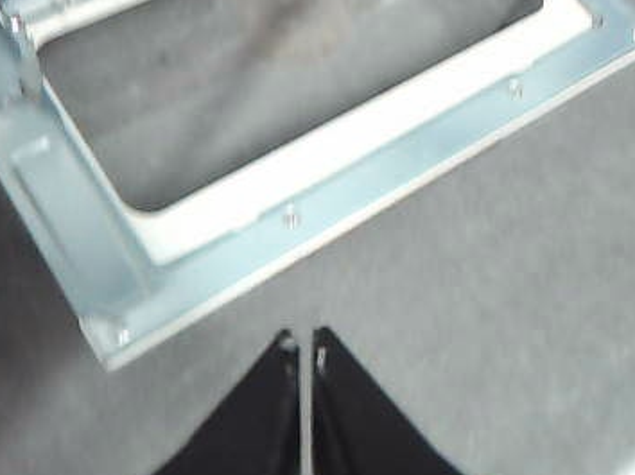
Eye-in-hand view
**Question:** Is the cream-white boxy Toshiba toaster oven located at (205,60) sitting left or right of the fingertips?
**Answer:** Left.

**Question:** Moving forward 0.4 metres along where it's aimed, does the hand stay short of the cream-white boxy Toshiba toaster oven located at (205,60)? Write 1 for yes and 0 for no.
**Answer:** 0

